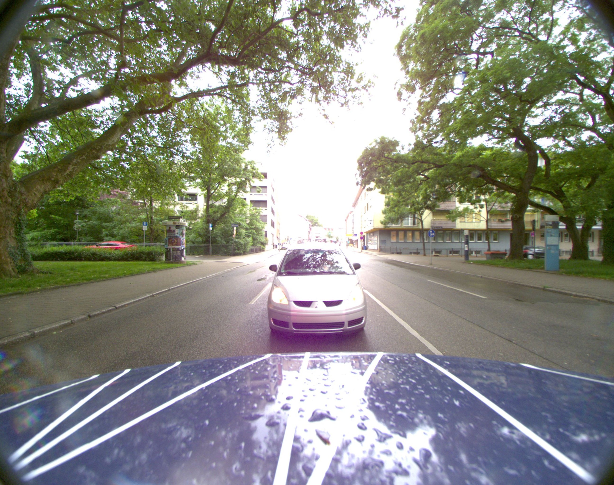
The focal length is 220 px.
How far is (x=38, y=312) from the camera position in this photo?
5.10 meters

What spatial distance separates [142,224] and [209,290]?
25087 mm

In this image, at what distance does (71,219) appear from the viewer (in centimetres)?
2494

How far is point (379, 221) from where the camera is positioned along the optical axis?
110 ft

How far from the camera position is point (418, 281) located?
30.9 ft

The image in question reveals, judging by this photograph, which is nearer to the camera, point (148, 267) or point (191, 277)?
point (191, 277)

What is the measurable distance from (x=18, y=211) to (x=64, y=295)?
11.7 ft

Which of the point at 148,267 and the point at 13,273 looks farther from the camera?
the point at 148,267

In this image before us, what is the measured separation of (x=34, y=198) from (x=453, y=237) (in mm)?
43045

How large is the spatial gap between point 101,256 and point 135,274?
9.62m

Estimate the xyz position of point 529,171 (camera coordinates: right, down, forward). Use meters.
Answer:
(14.16, -4.70, 13.81)

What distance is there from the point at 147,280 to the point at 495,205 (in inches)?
1451

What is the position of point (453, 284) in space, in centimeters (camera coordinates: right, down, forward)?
(603, 163, 893)

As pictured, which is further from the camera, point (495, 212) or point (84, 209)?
point (495, 212)

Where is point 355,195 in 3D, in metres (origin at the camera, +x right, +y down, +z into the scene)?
(14.40, -14.82, 65.51)

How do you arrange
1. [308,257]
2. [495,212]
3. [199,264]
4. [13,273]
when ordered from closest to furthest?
[308,257]
[13,273]
[199,264]
[495,212]

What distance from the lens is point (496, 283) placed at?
938cm

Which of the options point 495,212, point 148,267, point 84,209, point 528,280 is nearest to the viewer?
point 528,280

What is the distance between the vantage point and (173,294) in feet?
24.3

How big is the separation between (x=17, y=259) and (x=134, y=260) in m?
10.0

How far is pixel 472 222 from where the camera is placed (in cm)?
3386

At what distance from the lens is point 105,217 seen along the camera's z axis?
2523cm

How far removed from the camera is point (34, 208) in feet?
25.3
